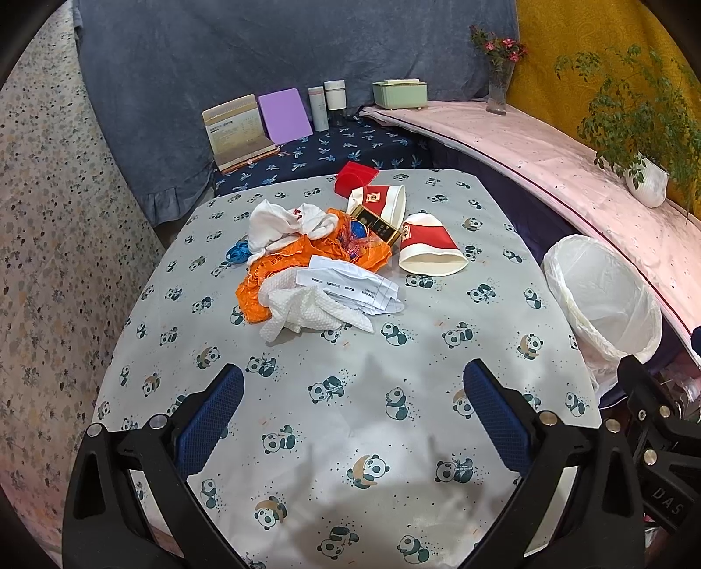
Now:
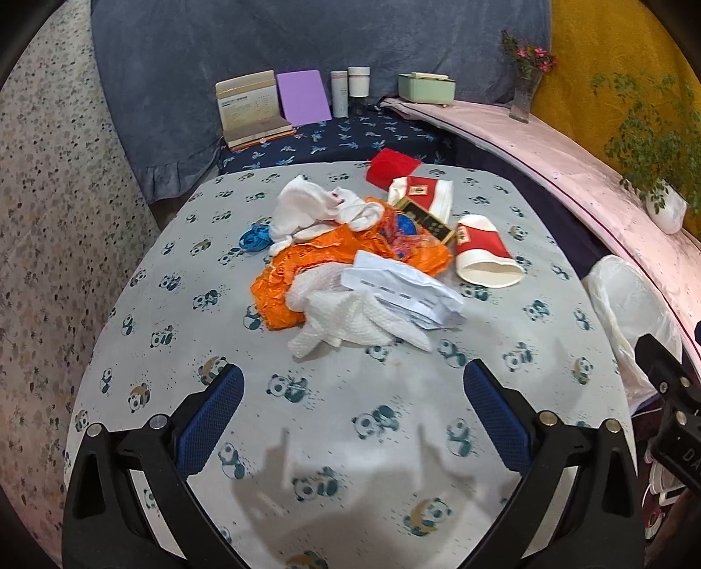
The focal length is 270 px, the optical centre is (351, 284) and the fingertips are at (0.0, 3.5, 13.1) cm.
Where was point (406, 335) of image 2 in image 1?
[351, 320]
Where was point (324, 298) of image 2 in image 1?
[280, 293]
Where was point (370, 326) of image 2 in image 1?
[322, 314]
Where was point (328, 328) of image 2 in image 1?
[286, 316]
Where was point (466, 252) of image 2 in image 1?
[407, 247]
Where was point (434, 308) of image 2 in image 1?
[375, 296]
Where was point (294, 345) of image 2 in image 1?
[264, 332]
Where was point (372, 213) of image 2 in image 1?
[329, 223]
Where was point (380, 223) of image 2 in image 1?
[338, 230]
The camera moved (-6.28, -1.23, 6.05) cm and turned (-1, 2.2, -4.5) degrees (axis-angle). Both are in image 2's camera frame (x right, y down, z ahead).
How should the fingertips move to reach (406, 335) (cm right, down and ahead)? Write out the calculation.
Match in image 1: (351, 320)
Lens distortion: small
With the camera's turn undone = (351, 320) rotated by (1, -2.2, 4.5) degrees = (338, 315)
Disparity in x = 338 - 406 = -68 px
Pixels from centre = 338 - 351 = -13 px
Depth = (focal length × move right - pixels from centre × move ahead) / disparity = (270 × (-6.28) - (-13) × 6.05) / (-68) = (-1695.6 - (-78.65)) / (-68) = -1616.95 / (-68) = 23.8 cm
Right of the camera ≈ 5.0 cm
Down from the camera ≈ 4.7 cm
From the fingertips = (right, down, depth) - fingertips = (5.0, 4.7, 23.8) - (0.0, 3.5, 13.1) = (5.0, 1.2, 10.7) cm
Would the fingertips close on that exact spot? no
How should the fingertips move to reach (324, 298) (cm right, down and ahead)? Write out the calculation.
Match in image 1: (280, 293)
Lens distortion: small
With the camera's turn undone = (280, 293) rotated by (1, -2.2, 4.5) degrees = (269, 282)
Disparity in x = 269 - 324 = -55 px
Pixels from centre = 269 - 351 = -82 px
Depth = (focal length × move right - pixels from centre × move ahead) / disparity = (270 × (-6.28) - (-82) × 6.05) / (-55) = (-1695.6 - (-496.1)) / (-55) = -1199.5 / (-55) = 21.8 cm
Right of the camera = (x - centre x) × depth / focal length = (324 - 351) × 21.8 / 270 = -2.2 cm
Down from the camera = (y - centre y) × depth / focal length = (298 - 284) × 21.8 / 270 = 1.1 cm
From the fingertips = (right, down, depth) - fingertips = (-2.2, 1.1, 21.8) - (0.0, 3.5, 13.1) = (-2.2, -2.4, 8.7) cm
Would the fingertips close on that exact spot? no
